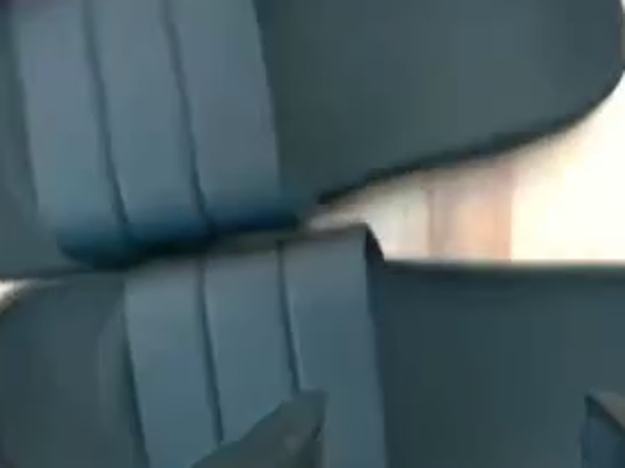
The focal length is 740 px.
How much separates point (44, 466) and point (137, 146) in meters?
0.101

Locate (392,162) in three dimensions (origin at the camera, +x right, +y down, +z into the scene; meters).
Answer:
(0.027, -0.024, 0.247)

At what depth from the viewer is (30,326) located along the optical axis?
9.29 inches

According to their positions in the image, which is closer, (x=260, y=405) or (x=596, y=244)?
(x=260, y=405)

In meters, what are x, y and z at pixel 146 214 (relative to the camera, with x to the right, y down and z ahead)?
(-0.048, -0.005, 0.226)

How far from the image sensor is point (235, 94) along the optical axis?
8.69 inches

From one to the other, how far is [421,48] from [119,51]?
9.7 centimetres

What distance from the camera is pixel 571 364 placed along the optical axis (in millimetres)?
237

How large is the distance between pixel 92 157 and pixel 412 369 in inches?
4.65

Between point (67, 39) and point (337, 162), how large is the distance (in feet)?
0.295

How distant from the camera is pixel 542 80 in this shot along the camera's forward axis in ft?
0.833

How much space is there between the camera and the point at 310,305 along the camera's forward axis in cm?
20.7

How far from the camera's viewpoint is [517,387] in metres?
0.236

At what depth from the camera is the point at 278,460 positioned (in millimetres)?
80

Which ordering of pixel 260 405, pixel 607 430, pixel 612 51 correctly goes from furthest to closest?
pixel 612 51 → pixel 260 405 → pixel 607 430

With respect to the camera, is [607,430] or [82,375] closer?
[607,430]

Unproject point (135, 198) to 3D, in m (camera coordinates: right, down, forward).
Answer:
(-0.052, -0.010, 0.226)

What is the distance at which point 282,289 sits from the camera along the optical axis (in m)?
0.209

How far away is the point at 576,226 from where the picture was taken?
278mm

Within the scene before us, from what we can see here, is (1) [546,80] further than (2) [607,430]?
Yes

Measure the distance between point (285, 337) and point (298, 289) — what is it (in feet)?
0.046

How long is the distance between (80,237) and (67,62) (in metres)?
0.053

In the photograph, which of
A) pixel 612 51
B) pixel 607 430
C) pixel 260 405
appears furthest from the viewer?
pixel 612 51
